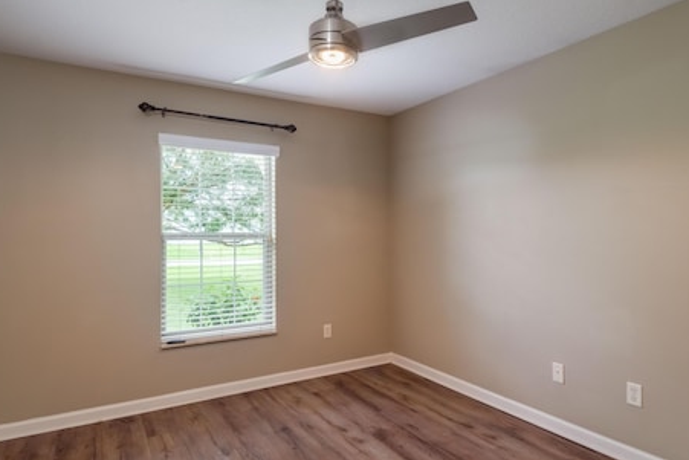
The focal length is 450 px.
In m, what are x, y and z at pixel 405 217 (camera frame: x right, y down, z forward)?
(0.57, -0.11, 4.21)

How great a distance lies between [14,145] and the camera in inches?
113

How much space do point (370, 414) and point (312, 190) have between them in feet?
6.19

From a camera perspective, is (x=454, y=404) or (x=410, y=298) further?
(x=410, y=298)

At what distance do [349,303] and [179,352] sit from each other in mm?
1520

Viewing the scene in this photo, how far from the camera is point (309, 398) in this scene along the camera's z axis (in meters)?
3.50

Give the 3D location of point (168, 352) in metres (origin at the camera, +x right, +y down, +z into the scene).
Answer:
(-1.30, 0.90, 3.35)

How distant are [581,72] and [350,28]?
1.67 m

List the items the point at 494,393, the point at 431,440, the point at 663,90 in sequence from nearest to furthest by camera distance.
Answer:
the point at 663,90 → the point at 431,440 → the point at 494,393

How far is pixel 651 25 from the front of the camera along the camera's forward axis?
94.1 inches

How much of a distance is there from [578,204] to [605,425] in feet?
4.27

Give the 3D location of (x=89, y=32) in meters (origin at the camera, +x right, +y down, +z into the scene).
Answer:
(-1.45, -1.12, 2.56)

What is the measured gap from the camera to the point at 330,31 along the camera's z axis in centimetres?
182

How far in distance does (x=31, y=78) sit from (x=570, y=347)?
3823mm

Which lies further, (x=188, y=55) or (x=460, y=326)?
(x=460, y=326)

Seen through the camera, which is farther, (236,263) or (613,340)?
(236,263)

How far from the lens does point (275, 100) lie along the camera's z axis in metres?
3.79

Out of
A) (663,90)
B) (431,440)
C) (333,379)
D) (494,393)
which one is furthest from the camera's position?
(333,379)

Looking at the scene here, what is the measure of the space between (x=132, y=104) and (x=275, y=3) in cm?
154

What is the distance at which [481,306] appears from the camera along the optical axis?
11.2ft

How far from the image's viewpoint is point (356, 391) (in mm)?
3627

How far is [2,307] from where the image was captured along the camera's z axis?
2824 millimetres

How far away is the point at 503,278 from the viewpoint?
3.25m
